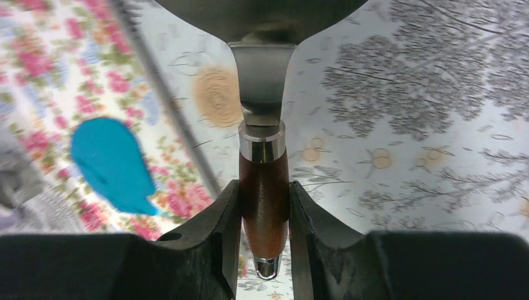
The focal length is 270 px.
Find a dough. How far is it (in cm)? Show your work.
Location: (113, 164)
Endpoints: (85, 121), (149, 215)
Apparent span = √((149 − 85)² + (215 − 121)²) = 114 px
Actual span ≈ 11.5 cm
Distance from the camera = focal length × actual span ÷ apparent span = 270 × 11.5 ÷ 114 = 27.2 cm
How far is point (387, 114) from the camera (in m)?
0.163
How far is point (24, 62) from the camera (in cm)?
25.1
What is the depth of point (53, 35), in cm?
22.2
